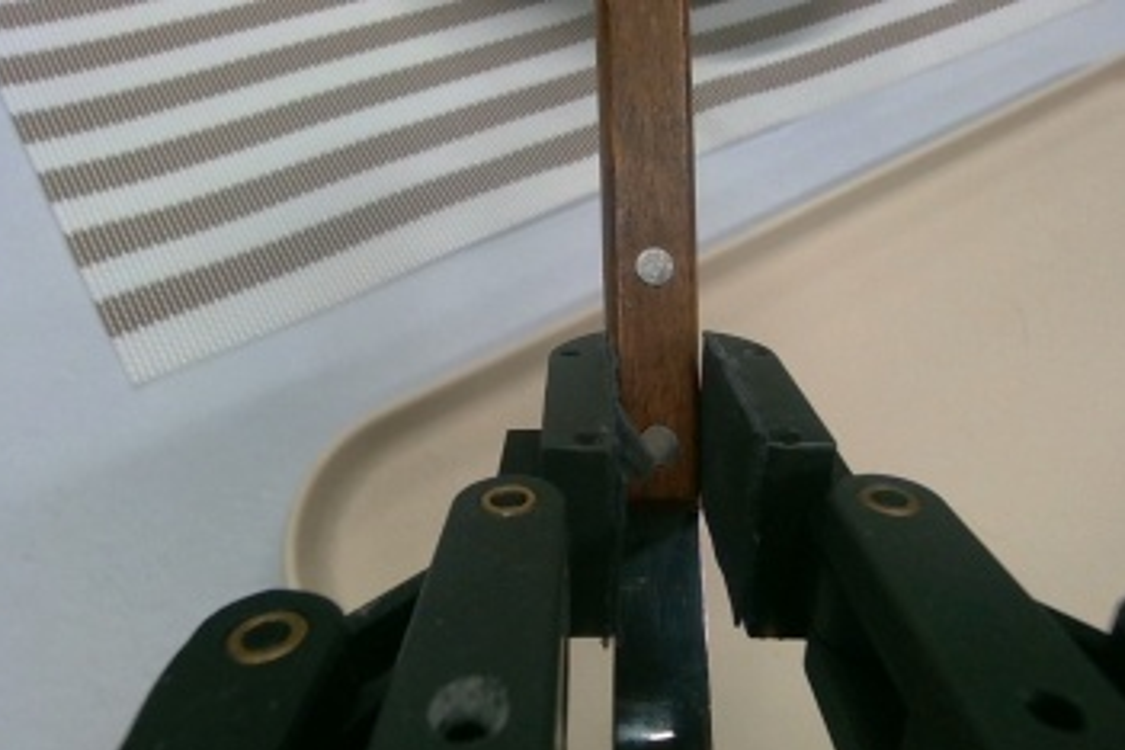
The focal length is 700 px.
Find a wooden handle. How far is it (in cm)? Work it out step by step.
Position in the image: (655, 181)
Edges: (607, 252), (693, 249)
Size in the image = √((693 − 607)² + (252 − 249)²) = 86 px
Actual size ≈ 1.3 cm
Depth = focal length × actual size ÷ size in the image = 700 × 1.3 ÷ 86 = 10.6 cm
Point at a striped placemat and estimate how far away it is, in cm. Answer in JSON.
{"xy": [283, 145], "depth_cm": 20.5}
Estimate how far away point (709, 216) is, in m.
0.22
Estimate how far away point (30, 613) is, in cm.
14.8
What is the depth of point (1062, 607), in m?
0.19
